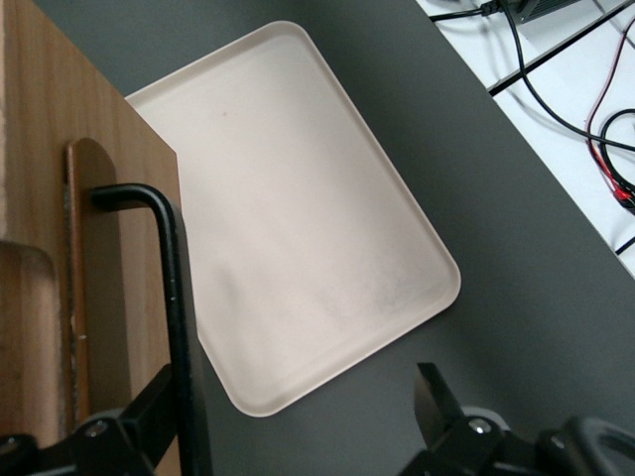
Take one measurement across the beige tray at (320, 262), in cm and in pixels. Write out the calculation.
Real size ≈ 39.0 cm
Opposite edges: (182, 69), (360, 359)
Size in pixels = √((360 - 182)² + (359 - 69)²) = 340 px
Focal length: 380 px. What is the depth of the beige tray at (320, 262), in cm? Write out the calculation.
Distance from the camera = focal length · real size / size in pixels = 380 · 39.0 / 340 = 43.6 cm
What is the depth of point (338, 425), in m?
0.389
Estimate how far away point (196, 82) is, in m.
0.450
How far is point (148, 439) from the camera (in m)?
0.108
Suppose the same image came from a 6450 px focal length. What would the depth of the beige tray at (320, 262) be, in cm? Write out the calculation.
Distance from the camera = focal length · real size / size in pixels = 6450 · 39.0 / 340 = 739.9 cm
